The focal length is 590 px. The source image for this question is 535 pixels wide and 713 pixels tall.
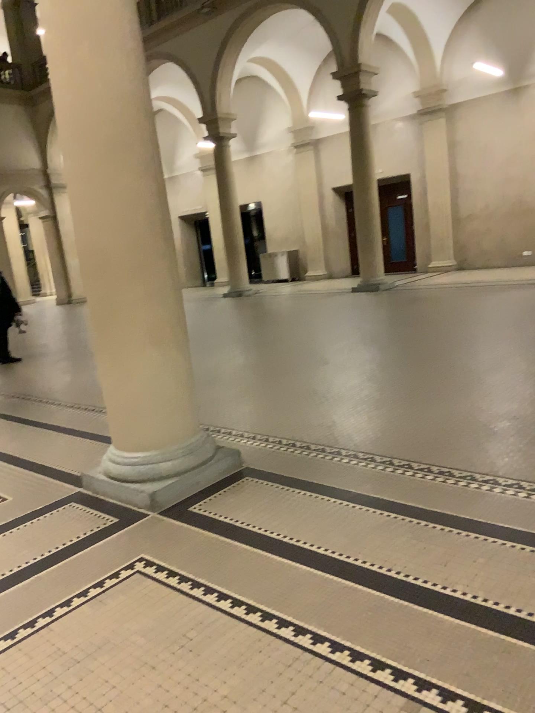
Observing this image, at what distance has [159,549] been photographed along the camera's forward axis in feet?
9.27

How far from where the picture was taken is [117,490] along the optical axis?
11.4ft

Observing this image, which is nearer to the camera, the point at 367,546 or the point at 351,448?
the point at 367,546

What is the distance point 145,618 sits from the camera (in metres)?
2.30

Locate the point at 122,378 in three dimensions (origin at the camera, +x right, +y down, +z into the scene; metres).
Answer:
(-0.82, 0.17, 3.38)

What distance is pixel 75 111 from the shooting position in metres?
3.12

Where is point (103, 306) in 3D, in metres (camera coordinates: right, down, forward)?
(-0.91, -0.24, 3.30)

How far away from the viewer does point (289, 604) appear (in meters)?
2.29

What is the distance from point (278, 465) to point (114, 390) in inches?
44.3

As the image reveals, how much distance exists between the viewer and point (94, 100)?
309 centimetres

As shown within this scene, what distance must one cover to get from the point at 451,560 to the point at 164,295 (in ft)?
6.54

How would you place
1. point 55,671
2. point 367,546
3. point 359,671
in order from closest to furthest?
point 359,671
point 55,671
point 367,546

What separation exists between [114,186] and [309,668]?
8.09 feet

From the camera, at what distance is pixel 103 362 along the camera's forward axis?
3.37 m

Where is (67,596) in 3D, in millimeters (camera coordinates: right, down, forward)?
(-845, 1049, 2514)

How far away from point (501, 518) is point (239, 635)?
1352 millimetres

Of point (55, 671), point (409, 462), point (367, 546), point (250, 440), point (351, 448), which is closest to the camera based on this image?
point (55, 671)

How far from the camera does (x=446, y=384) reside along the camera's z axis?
195 inches

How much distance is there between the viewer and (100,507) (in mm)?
3363

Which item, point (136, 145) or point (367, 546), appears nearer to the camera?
point (367, 546)

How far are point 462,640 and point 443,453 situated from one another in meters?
1.72

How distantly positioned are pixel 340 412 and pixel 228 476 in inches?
50.8

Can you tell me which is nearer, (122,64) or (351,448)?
(122,64)
